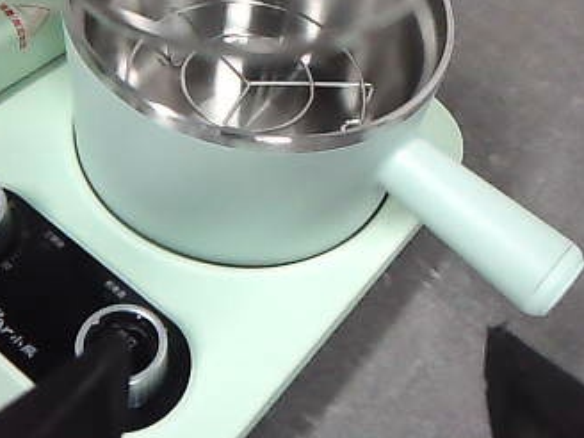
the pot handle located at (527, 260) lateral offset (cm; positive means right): +8.0
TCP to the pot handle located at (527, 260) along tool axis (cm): 15.4
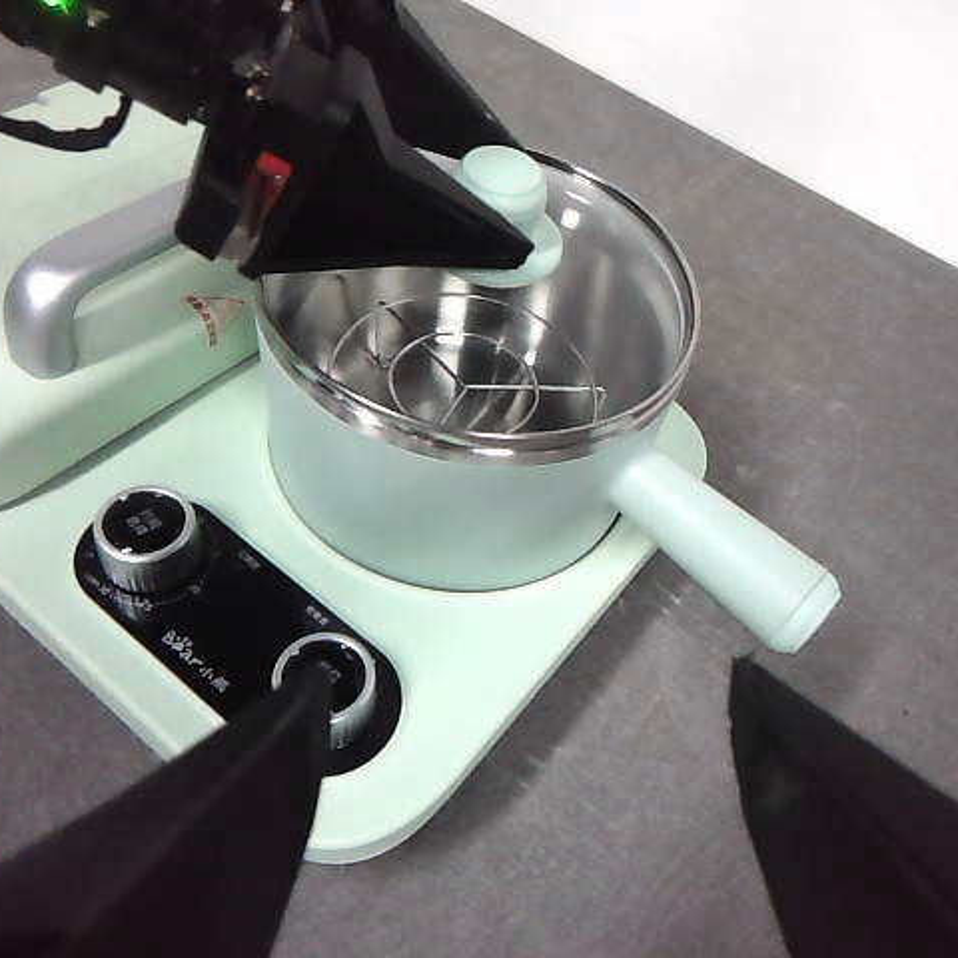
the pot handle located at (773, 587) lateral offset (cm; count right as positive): +7.8
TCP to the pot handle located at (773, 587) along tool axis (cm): 15.4
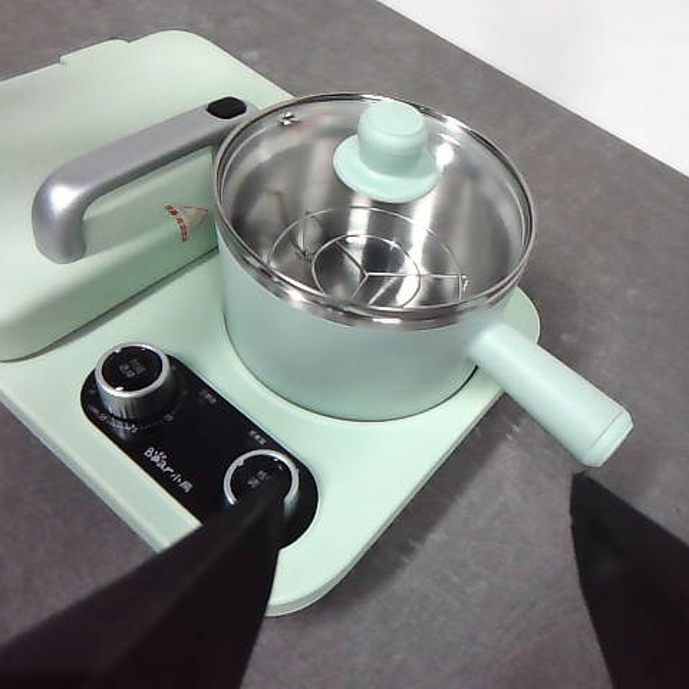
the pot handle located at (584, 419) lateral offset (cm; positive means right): +7.1
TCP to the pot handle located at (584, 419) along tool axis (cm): 15.6
